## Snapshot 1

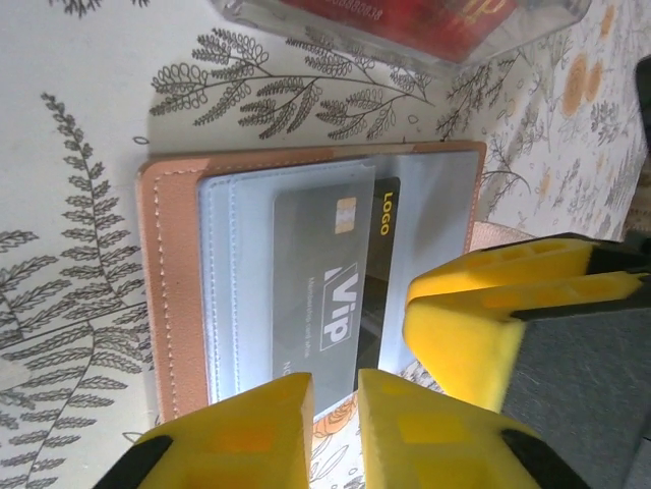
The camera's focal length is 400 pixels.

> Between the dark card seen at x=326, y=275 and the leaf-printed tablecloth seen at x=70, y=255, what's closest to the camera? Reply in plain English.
Comparing the dark card seen at x=326, y=275 with the leaf-printed tablecloth seen at x=70, y=255, the nearer to the camera is the leaf-printed tablecloth.
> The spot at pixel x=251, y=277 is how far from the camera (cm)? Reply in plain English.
From where the picture was taken, the spot at pixel x=251, y=277 is about 11 cm away.
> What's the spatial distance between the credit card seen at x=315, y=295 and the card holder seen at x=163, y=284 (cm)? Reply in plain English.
The credit card seen at x=315, y=295 and the card holder seen at x=163, y=284 are 5 cm apart.
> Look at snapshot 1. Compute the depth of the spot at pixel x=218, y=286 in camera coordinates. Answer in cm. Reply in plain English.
The z-distance from the camera to the spot at pixel x=218, y=286 is 10 cm.
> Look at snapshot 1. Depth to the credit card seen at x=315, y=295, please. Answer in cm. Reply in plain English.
The distance between the lens and the credit card seen at x=315, y=295 is 13 cm.
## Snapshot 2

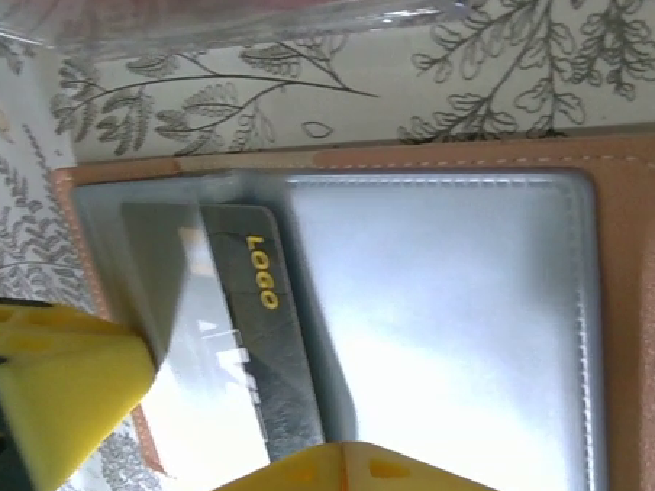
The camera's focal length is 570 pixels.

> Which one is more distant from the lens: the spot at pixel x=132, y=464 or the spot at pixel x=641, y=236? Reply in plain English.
In this photo, of the spot at pixel x=132, y=464 and the spot at pixel x=641, y=236, the more distant one is the spot at pixel x=132, y=464.
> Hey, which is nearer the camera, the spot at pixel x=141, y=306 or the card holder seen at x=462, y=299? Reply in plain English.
Looking at the spot at pixel x=141, y=306 and the card holder seen at x=462, y=299, what sits nearer the lens is the card holder seen at x=462, y=299.
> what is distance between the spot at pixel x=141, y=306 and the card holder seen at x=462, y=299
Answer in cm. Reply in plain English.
Taking depth into account, the spot at pixel x=141, y=306 and the card holder seen at x=462, y=299 are 10 cm apart.
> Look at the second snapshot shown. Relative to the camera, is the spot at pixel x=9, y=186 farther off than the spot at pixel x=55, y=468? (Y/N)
Y
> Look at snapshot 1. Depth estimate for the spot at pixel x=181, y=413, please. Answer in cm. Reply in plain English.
The distance from the camera to the spot at pixel x=181, y=413 is 11 cm.
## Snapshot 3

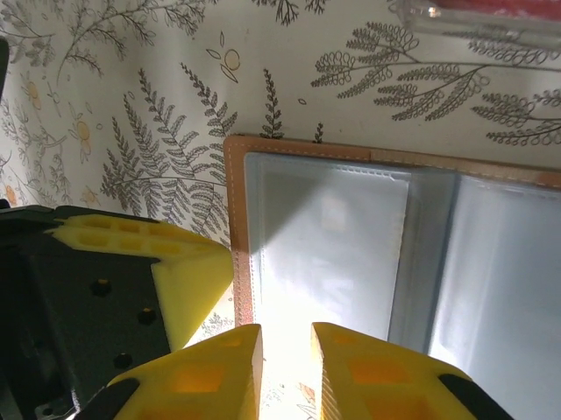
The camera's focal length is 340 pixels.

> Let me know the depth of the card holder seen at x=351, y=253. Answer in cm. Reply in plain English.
The depth of the card holder seen at x=351, y=253 is 11 cm.
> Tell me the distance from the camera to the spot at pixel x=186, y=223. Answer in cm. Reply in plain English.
Looking through the camera, the spot at pixel x=186, y=223 is about 17 cm away.
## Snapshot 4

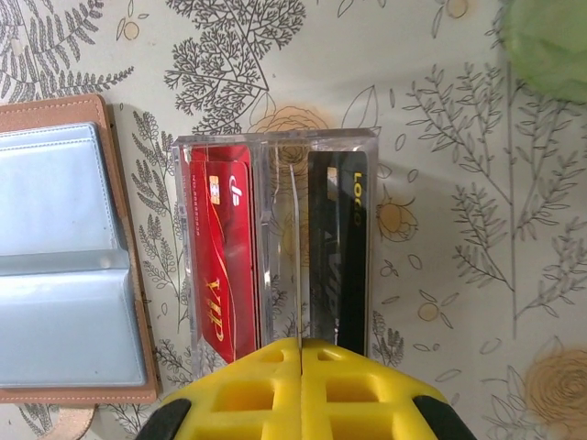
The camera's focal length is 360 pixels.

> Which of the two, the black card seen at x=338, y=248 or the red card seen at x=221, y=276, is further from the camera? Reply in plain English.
Between the black card seen at x=338, y=248 and the red card seen at x=221, y=276, the more distant from the lens is the red card.
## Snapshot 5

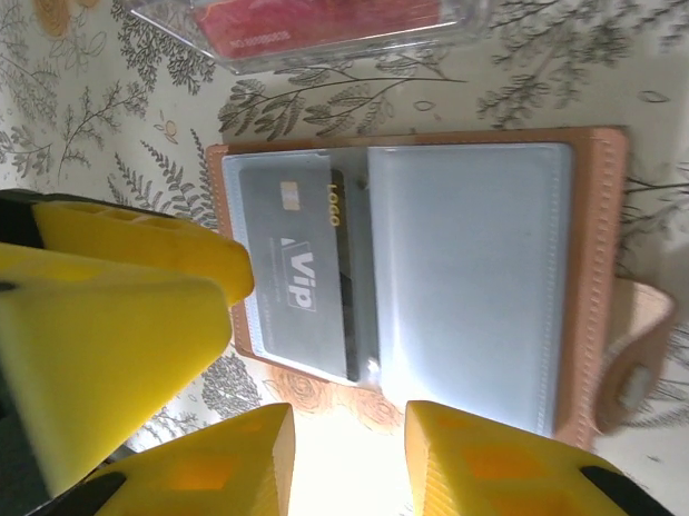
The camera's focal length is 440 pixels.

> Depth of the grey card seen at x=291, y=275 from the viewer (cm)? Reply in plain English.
The camera is separated from the grey card seen at x=291, y=275 by 18 cm.
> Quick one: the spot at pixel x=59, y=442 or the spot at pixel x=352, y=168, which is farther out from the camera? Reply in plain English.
Measured from the camera, the farther of the spot at pixel x=352, y=168 and the spot at pixel x=59, y=442 is the spot at pixel x=352, y=168.
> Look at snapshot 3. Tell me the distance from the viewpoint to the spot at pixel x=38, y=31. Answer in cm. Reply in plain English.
The spot at pixel x=38, y=31 is at a depth of 20 cm.
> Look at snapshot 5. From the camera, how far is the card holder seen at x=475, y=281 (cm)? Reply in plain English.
The distance from the camera to the card holder seen at x=475, y=281 is 14 cm.
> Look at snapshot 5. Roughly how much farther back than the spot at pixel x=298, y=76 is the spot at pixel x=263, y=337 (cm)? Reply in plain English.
The front-to-back separation from the spot at pixel x=298, y=76 back to the spot at pixel x=263, y=337 is 4 cm.
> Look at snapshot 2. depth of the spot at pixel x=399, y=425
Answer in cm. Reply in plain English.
Along the camera's viewing axis, the spot at pixel x=399, y=425 is 11 cm out.
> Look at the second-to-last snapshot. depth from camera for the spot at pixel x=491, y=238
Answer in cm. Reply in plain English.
Looking through the camera, the spot at pixel x=491, y=238 is about 16 cm away.
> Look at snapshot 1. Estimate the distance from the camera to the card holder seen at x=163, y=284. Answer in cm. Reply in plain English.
The card holder seen at x=163, y=284 appears at a camera distance of 9 cm.
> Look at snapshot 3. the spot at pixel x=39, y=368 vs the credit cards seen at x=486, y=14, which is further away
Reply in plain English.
Between the spot at pixel x=39, y=368 and the credit cards seen at x=486, y=14, the object deeper in the scene is the spot at pixel x=39, y=368.
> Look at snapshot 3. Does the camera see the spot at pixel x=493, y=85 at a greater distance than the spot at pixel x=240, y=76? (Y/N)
N
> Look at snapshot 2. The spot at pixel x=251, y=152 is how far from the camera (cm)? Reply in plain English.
In camera coordinates, the spot at pixel x=251, y=152 has a depth of 12 cm.
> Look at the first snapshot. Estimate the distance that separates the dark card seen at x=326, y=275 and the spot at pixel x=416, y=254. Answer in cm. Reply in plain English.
The dark card seen at x=326, y=275 and the spot at pixel x=416, y=254 are 5 cm apart.
